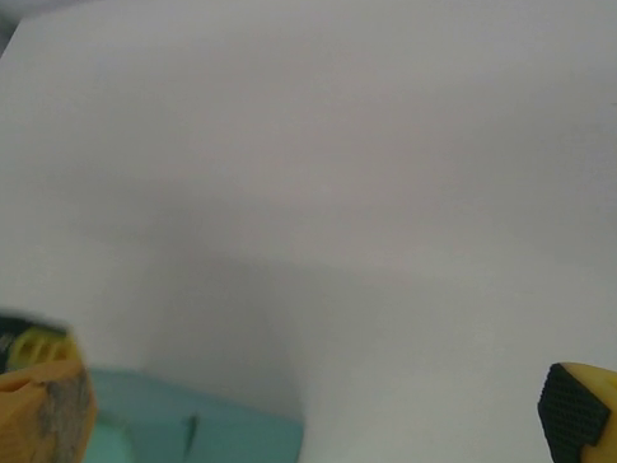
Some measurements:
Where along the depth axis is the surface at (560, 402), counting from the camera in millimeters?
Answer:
89
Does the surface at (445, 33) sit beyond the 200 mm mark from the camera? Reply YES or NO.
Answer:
YES
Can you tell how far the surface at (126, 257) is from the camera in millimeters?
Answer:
449
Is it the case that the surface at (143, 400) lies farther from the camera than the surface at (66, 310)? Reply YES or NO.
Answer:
NO
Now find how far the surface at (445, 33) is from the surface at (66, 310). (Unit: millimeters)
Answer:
408
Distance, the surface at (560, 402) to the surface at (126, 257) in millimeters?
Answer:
416
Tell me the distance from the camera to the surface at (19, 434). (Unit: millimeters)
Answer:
77
